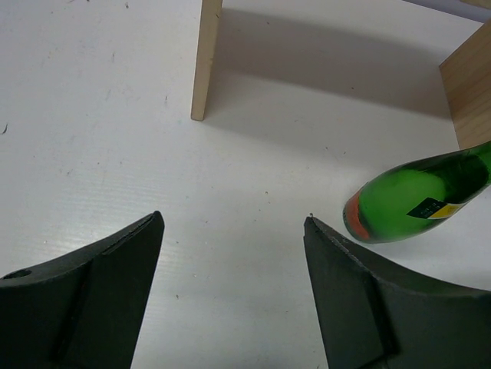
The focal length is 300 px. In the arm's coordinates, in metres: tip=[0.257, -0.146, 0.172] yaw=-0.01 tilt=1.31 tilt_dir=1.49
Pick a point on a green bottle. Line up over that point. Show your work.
Green bottle: pixel (416, 195)
Going straight down, the gripper lands at: (196, 270)
Error right in the image ≈ 0.164 m
Error up in the image ≈ 0.051 m
Image right, in the arm's axes = (cos(yaw), sin(yaw)) = (cos(-0.01), sin(-0.01)) = (1.000, -0.010)
Image up, in the arm's axes = (-sin(yaw), cos(yaw)) = (0.010, 1.000)
Move = error right × image right + error up × image up = 0.164 × (1.000, -0.010) + 0.051 × (0.010, 1.000) = (0.165, 0.049) m
New position = tip + move = (0.257, -0.146) + (0.165, 0.049) = (0.422, -0.097) m
Distance to move = √(0.165² + 0.049²) = 0.172 m
Already lined up (within 0.02 m)? 0.172 ≥ 0.02, so no
